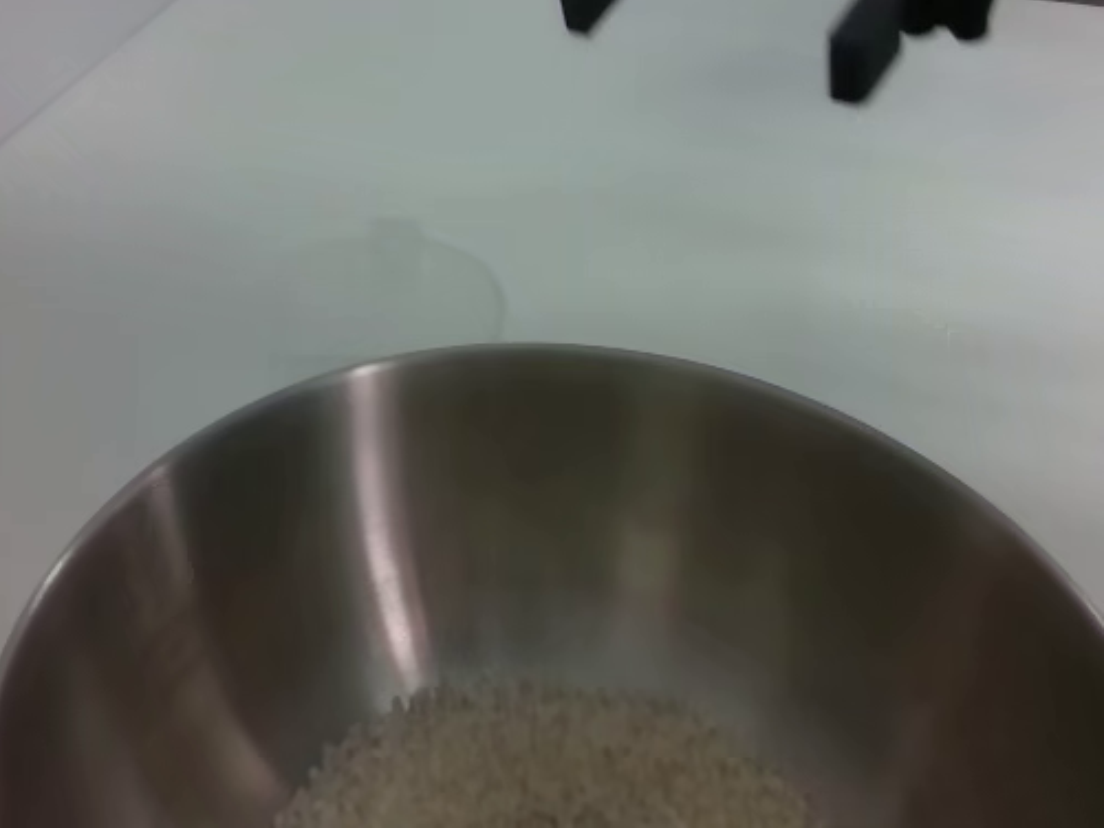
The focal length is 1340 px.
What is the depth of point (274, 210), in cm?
56.5
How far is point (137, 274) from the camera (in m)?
0.53
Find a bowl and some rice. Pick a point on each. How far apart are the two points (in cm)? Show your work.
Bowl: at (582, 518), depth ≈ 35.3 cm
Rice: at (490, 756), depth ≈ 34.4 cm
Difference across the image ≈ 6.4 cm
Depth difference = 35.3 - 34.4 = 0.9 cm
Distance = √(difference across the image² + depth difference²) = √(6.4² + 0.9²) = 6.5 cm
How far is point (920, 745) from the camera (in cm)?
30.9
